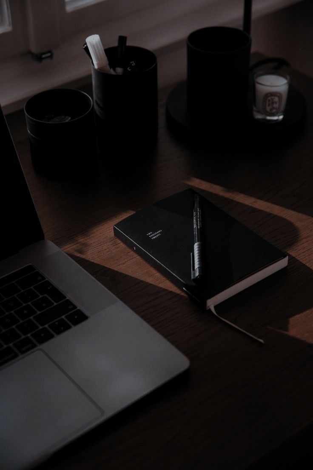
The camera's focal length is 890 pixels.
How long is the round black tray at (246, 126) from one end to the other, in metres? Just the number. 0.2
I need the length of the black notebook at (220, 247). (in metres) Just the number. 0.2
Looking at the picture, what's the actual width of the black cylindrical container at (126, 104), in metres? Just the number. 0.1
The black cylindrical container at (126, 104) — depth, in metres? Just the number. 1.2
